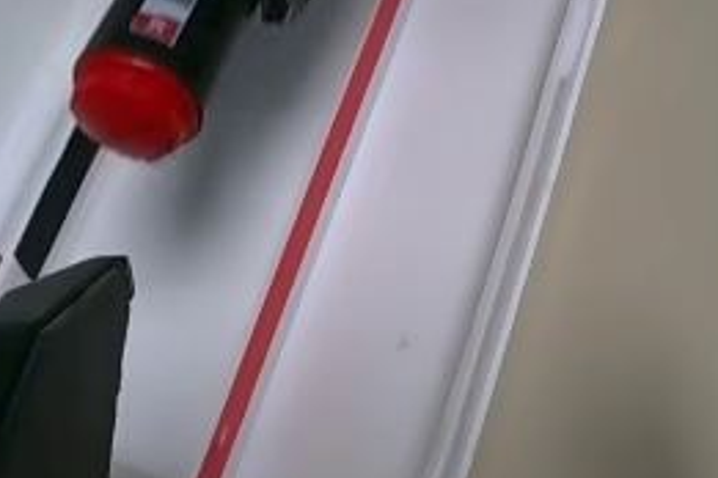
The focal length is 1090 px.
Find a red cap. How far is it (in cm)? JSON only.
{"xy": [136, 105], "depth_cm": 14.3}
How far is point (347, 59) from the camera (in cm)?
21.3
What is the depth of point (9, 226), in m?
0.193
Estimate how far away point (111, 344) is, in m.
0.119
